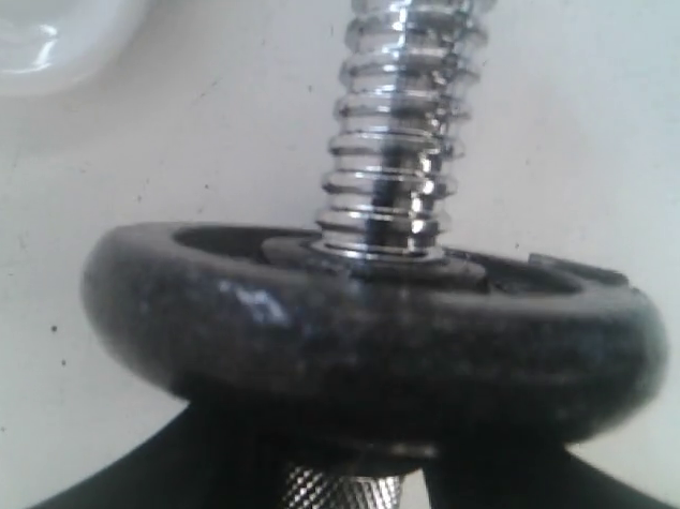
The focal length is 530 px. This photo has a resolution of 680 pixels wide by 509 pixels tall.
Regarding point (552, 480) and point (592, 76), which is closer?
point (552, 480)

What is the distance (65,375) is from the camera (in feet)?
0.49

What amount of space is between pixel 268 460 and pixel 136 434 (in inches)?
3.78

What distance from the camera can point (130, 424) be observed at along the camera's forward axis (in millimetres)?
153

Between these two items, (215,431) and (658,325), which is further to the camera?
(658,325)

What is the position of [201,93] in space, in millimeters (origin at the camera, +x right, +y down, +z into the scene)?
(-37, -43, 140)

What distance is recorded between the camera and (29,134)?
14.0cm

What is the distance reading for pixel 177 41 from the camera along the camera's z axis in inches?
5.37

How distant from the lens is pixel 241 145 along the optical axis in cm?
14.3

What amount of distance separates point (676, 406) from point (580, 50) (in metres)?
0.11

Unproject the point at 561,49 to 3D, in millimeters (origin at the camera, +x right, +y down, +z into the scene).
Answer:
(62, -58, 147)

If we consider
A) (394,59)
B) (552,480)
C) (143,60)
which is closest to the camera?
(552,480)

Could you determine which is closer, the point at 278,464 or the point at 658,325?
the point at 278,464

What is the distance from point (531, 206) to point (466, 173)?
0.85 inches

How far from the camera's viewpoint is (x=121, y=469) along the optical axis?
66 millimetres

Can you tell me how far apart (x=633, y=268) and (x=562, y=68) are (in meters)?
0.06

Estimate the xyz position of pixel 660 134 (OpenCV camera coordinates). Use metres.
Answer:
(0.091, -0.034, 0.150)

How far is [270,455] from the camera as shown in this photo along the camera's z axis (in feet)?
0.25

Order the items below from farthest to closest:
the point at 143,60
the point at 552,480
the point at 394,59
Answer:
the point at 143,60 > the point at 394,59 > the point at 552,480

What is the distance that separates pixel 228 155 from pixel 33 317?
0.231ft

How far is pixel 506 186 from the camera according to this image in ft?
0.51

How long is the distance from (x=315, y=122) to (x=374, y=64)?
0.05 m

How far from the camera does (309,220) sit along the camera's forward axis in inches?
5.75
